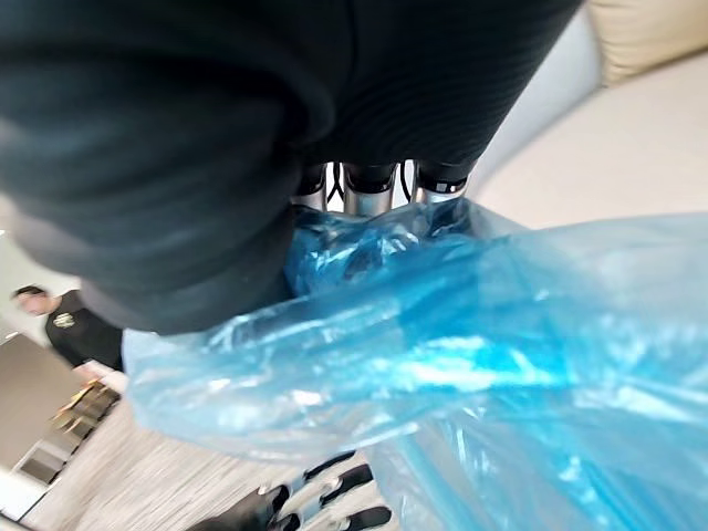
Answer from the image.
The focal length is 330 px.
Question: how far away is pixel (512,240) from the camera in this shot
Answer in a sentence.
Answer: The estimated depth of pixel (512,240) from the camera is 8.8 cm.

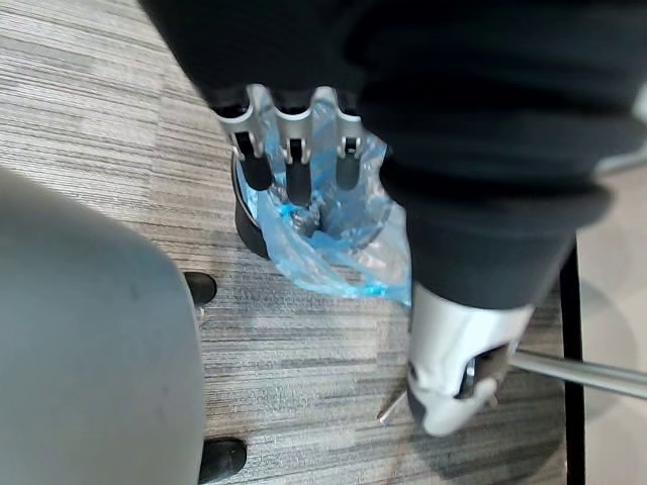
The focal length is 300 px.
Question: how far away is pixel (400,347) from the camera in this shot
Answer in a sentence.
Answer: The estimated depth of pixel (400,347) from the camera is 68.8 cm.

